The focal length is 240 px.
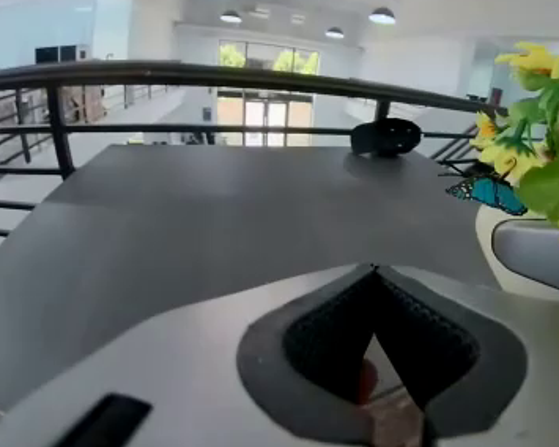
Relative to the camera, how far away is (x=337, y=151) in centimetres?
87.5

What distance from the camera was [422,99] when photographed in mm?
930

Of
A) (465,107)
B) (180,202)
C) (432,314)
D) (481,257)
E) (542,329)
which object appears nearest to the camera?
(542,329)

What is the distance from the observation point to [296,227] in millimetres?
509

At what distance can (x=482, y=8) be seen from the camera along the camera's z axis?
1732 millimetres

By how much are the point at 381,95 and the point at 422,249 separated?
0.828m

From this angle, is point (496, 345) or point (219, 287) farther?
point (219, 287)

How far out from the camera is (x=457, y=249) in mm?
400

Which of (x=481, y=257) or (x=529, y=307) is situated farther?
(x=481, y=257)

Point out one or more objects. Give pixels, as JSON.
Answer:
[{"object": "cream pot", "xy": [533, 254]}]

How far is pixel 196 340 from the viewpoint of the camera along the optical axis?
0.072 metres

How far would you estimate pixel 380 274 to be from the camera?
0.330 ft

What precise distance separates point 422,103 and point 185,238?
118.4 centimetres

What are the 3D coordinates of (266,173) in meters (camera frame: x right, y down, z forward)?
(-0.040, -0.143, 0.713)

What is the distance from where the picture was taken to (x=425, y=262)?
1.277 feet

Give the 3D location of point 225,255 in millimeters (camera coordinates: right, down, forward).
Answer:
(-93, 57, 451)

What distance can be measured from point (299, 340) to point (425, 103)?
4.263 feet

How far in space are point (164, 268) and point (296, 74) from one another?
83.0 centimetres
